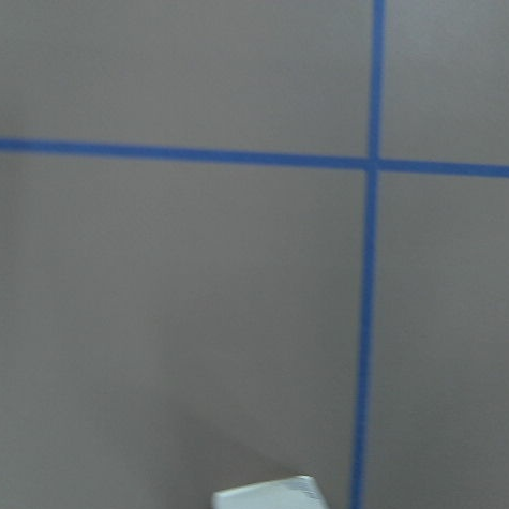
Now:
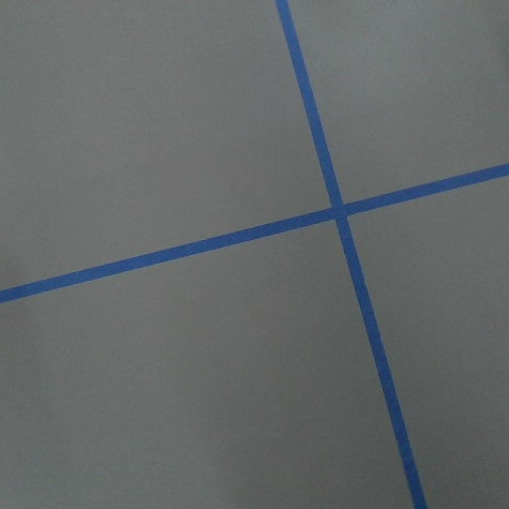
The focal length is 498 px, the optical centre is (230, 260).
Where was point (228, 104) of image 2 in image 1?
out of view
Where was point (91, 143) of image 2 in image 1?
out of view
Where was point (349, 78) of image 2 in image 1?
out of view
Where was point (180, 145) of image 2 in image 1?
out of view
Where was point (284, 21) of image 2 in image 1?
out of view
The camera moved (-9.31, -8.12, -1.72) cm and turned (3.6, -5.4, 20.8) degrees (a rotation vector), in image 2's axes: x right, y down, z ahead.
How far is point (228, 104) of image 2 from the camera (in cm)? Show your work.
In image 1: out of view, so can't triangulate
Estimated depth ~ 41.1 cm
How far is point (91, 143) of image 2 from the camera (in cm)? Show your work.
In image 1: out of view, so can't triangulate
Estimated depth ~ 41.0 cm
